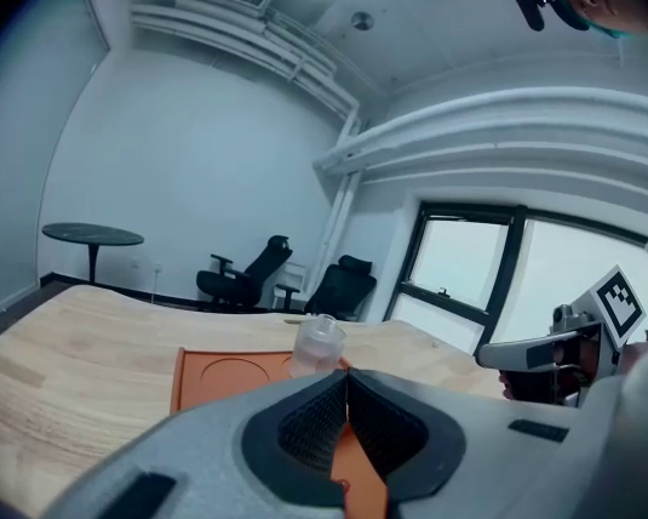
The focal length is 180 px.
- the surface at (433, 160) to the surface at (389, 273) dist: 109cm
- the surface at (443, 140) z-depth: 104cm
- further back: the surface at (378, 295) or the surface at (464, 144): the surface at (378, 295)
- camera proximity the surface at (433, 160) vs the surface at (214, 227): the surface at (433, 160)
